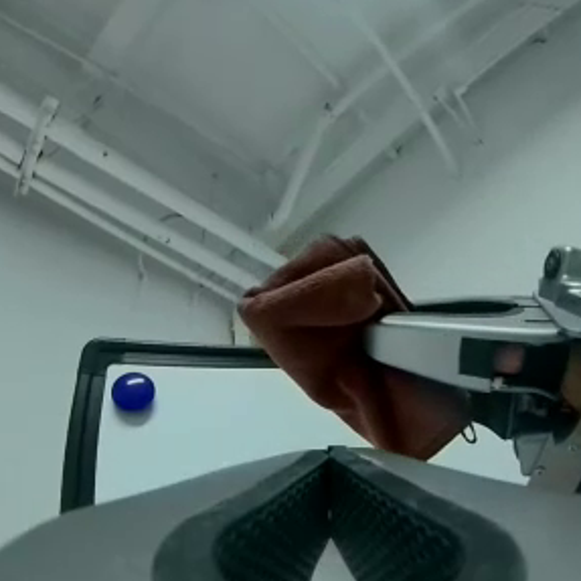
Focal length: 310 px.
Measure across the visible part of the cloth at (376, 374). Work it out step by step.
True span ≈ 14.7 cm
Edge pixels: (288, 261), (437, 451)
Span in the image = √((437 - 288)² + (451 - 261)²) = 241 px
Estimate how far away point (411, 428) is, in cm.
17.5
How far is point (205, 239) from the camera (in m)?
1.680
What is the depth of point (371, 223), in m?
2.011
